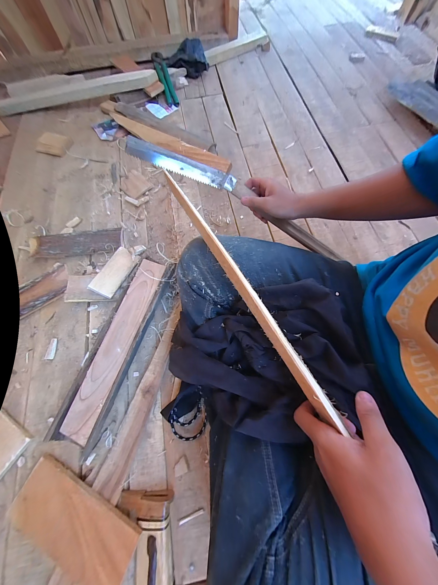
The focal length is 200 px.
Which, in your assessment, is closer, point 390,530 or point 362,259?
point 390,530

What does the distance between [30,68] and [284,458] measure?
1.762m

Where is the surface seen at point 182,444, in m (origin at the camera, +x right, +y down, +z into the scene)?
(-0.074, 0.310, 0.416)

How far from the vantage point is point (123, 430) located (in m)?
0.412

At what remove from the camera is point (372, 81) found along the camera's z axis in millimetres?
819

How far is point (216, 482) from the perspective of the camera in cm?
26.7

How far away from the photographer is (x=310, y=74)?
0.872 metres

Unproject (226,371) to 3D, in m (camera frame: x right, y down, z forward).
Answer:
(0.011, 0.120, 0.310)

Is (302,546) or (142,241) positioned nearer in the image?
(302,546)

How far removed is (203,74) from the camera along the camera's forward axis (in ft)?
2.904

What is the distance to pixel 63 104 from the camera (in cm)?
86.8

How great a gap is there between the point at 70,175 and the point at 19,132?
0.386 m

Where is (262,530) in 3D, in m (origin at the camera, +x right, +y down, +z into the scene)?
(0.043, 0.236, 0.202)

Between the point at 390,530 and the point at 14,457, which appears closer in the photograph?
the point at 390,530

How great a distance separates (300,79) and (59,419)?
4.860ft

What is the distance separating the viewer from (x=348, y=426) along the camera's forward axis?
23.0 cm

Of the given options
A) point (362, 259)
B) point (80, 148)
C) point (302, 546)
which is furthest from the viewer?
point (80, 148)

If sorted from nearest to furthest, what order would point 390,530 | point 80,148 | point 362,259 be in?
1. point 390,530
2. point 362,259
3. point 80,148

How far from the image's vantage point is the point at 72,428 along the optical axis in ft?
1.280

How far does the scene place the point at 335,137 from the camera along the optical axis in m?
0.715

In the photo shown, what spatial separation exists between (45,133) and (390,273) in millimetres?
1225

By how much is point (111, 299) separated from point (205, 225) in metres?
0.351

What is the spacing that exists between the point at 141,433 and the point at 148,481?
8.5 centimetres
